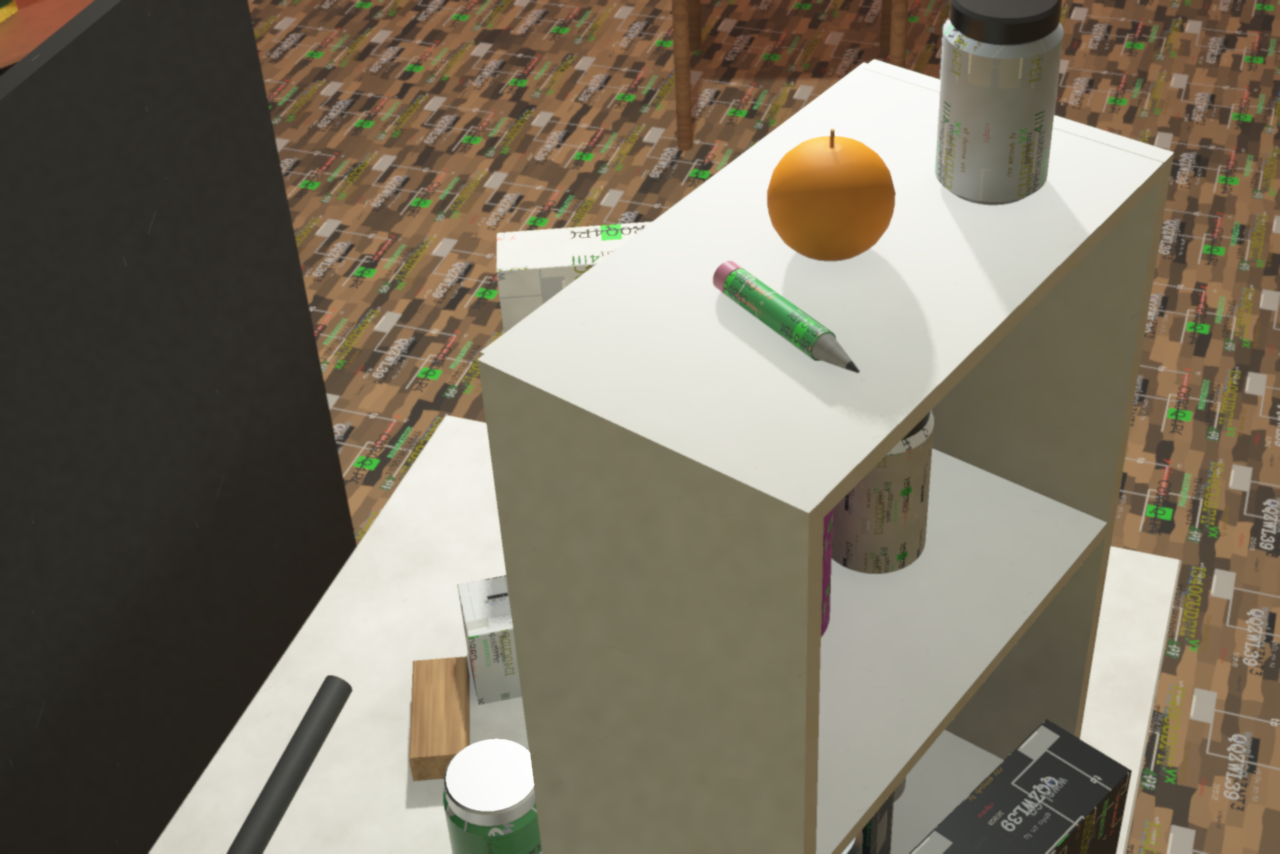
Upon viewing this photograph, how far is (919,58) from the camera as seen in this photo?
3583 mm

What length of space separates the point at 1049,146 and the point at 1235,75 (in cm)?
271.6

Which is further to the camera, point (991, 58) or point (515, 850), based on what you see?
point (515, 850)

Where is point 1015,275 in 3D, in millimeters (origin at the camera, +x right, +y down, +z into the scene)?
(190, -77, 929)

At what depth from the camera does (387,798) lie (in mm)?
1385

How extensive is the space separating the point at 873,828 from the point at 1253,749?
1.153 meters

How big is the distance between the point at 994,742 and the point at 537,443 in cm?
60.5

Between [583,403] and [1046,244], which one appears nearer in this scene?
[583,403]

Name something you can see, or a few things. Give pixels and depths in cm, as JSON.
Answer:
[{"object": "jar", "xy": [491, 800], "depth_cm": 118.6}, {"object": "block", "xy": [438, 715], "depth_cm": 141.1}]

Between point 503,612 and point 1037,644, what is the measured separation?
0.409 meters

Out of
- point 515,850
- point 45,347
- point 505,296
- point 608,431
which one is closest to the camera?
point 608,431

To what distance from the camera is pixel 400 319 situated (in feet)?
9.824

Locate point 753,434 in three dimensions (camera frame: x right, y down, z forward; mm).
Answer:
(52, 3, 842)

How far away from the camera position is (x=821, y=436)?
83.8 cm

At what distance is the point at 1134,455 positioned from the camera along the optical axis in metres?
2.650

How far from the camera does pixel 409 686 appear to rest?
1.472 meters

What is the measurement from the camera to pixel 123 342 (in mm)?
1445

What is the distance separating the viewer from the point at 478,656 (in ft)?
4.652
